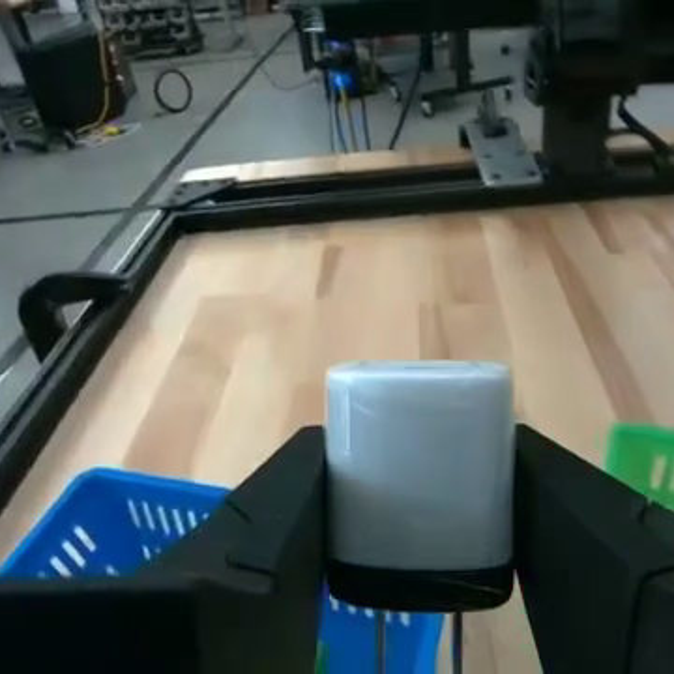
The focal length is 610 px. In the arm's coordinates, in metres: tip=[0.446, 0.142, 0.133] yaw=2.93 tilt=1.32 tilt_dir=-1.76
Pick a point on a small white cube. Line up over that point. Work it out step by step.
Small white cube: at (420, 459)
Going straight down, the gripper lands: below the picture
Gap right in the picture: about 0.000 m
Gap up in the picture: about -0.018 m (as if seen from straight overhead; perspective puts the point's pixel above the landing spot)
Picture right, in the arm's axes = (cos(yaw), sin(yaw)) = (cos(2.93), sin(2.93)) = (-0.978, 0.210)
Picture up, in the arm's axes = (-sin(yaw), cos(yaw)) = (-0.210, -0.978)
Move = gap right * picture right + gap up * picture up = 0.000 * (-0.978, 0.210) + (-0.018) * (-0.210, -0.978) = (0.004, 0.018) m
New position = tip + move = (0.446, 0.142) + (0.004, 0.018) = (0.450, 0.160) m
Distance to move = sqrt(0.004^2 + 0.018^2) = 0.018 m
Lined up to begin with (within 0.02 m)? 0.018 < 0.02, so yes
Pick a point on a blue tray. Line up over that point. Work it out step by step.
Blue tray: at (126, 545)
Going straight down, the gripper lands: below the picture
Gap right in the picture: about -0.121 m
Gap up in the picture: about 0.075 m
Picture right, in the arm's axes = (cos(yaw), sin(yaw)) = (cos(2.93), sin(2.93)) = (-0.978, 0.210)
Picture up, in the arm's axes = (-sin(yaw), cos(yaw)) = (-0.210, -0.978)
Move = gap right * picture right + gap up * picture up = -0.121 * (-0.978, 0.210) + 0.075 * (-0.210, -0.978) = (0.103, -0.099) m
New position = tip + move = (0.446, 0.142) + (0.103, -0.099) = (0.549, 0.043) m
Distance to move = sqrt(0.103^2 + (-0.099)^2) = 0.143 m
Lined up to begin with (within 0.02 m)? 0.143 >= 0.02, so no
